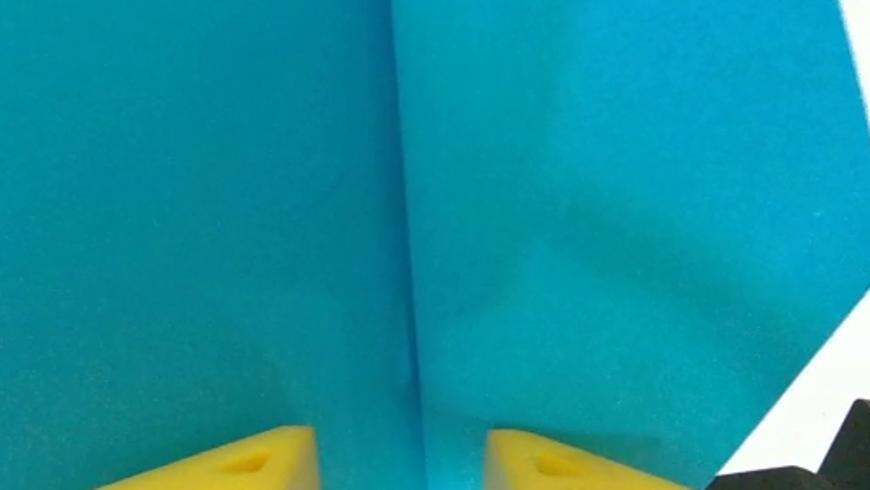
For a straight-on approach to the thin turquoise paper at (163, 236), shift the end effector 2.8 centimeters left and 3.5 centimeters up.
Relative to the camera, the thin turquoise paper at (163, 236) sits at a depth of 7.9 centimeters.
